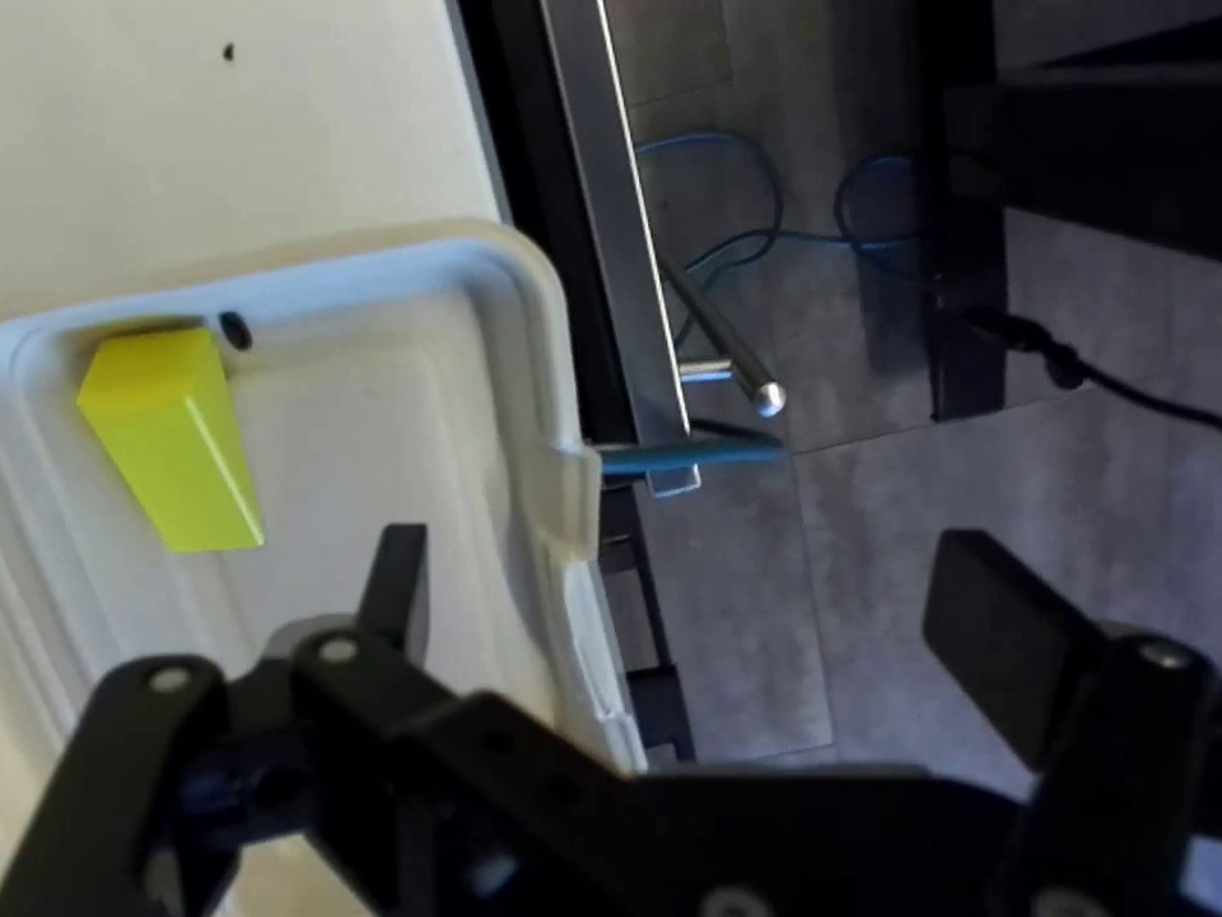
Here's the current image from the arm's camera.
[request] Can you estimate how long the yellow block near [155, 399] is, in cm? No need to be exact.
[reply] 6cm end to end.
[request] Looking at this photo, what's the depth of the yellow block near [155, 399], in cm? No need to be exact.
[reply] The yellow block near [155, 399] sits about 23cm away.
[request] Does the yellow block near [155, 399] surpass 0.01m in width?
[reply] yes
